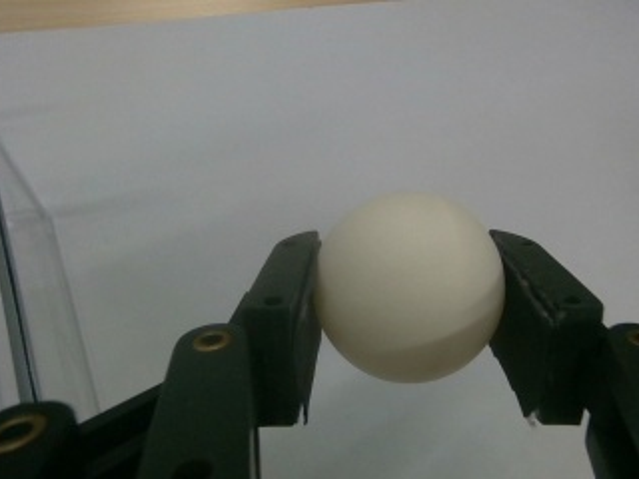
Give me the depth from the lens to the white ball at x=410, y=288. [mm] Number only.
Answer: 69
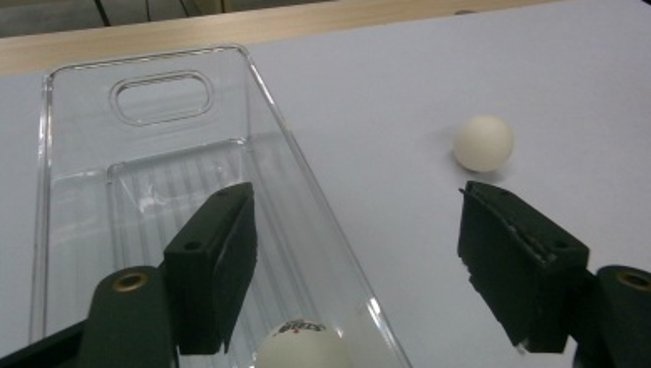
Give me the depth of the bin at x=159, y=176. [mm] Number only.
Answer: 234
